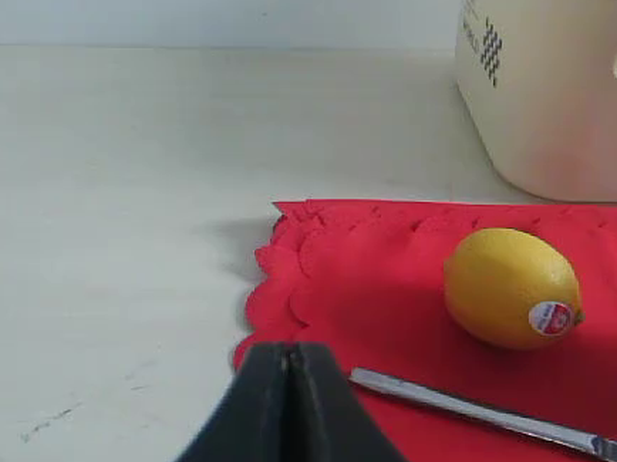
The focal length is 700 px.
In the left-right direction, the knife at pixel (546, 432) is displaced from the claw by 111 mm right.
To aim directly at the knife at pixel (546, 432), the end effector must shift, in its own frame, down.
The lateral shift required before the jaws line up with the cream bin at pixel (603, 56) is 175 mm right.
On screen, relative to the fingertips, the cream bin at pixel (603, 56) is higher.
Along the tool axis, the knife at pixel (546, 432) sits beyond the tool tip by 152 mm.
